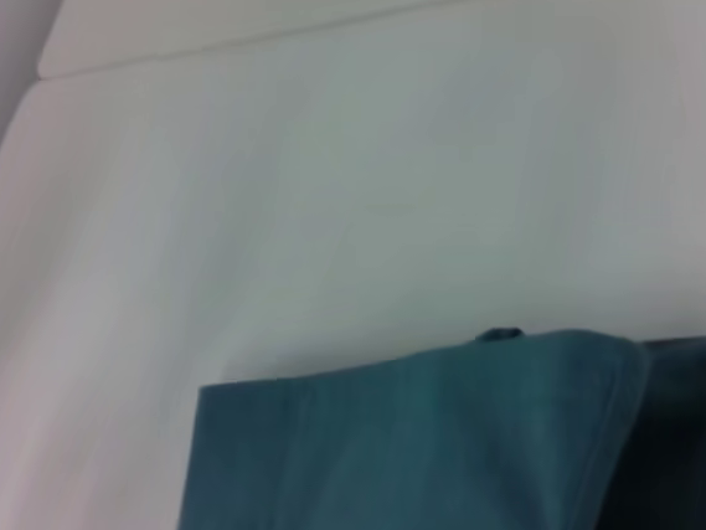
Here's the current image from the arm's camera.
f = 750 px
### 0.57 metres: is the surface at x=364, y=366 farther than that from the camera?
No.

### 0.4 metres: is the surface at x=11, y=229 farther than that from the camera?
Yes.

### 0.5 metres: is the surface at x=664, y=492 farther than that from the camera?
No.

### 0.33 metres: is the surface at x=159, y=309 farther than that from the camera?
Yes.

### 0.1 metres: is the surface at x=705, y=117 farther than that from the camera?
Yes.

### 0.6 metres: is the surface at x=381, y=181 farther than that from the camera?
No.

